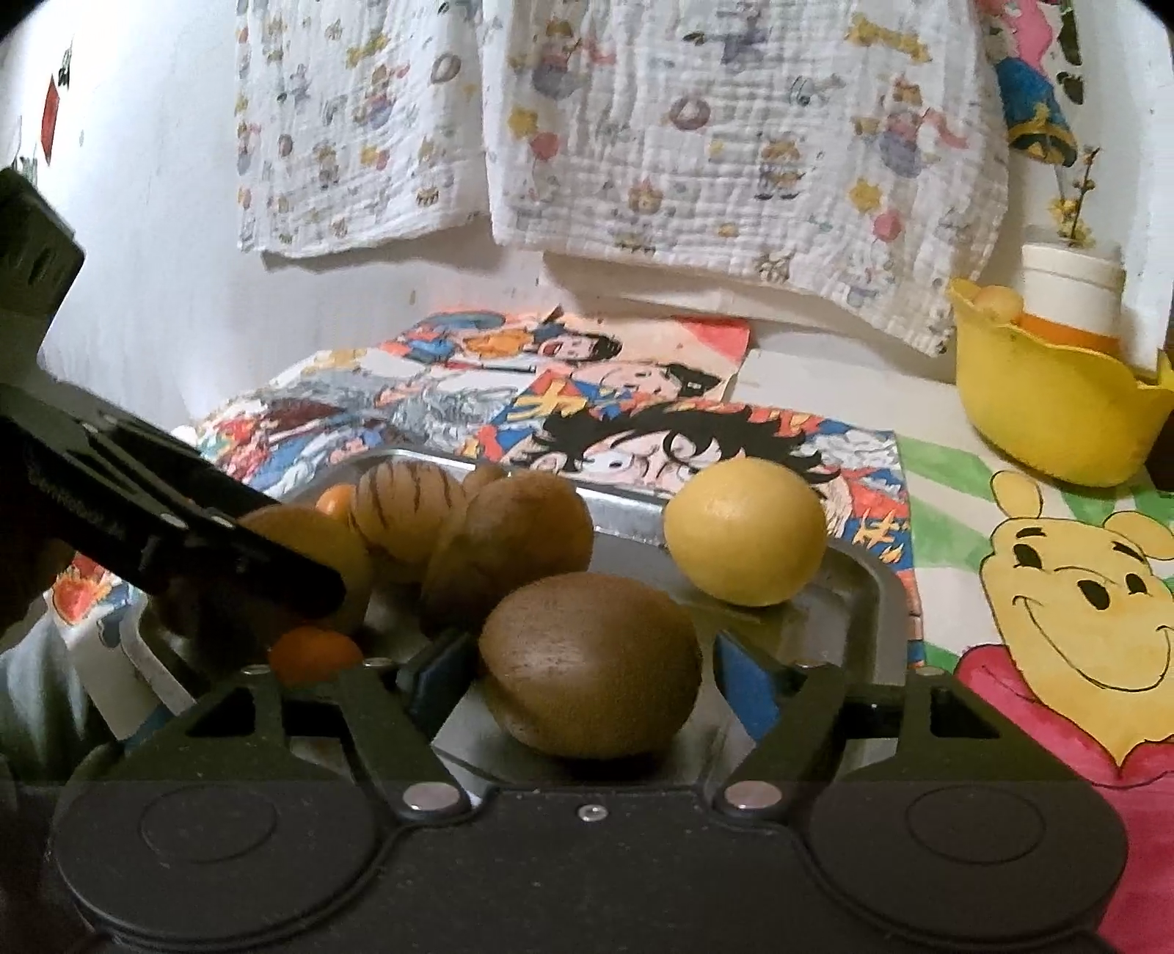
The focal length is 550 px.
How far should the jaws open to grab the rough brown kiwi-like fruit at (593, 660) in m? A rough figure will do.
0.05 meters
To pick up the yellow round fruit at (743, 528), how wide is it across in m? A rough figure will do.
0.06 meters
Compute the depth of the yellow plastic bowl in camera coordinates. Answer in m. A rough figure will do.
0.26 meters
